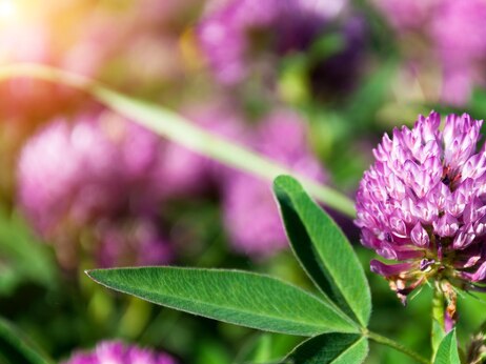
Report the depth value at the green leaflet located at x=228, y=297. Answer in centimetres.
20.8 cm
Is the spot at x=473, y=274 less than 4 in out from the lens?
no
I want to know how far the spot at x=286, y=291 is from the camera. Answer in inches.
8.4 in
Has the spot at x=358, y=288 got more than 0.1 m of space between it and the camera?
yes
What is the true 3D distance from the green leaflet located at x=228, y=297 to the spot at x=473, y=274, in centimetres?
3.6 cm
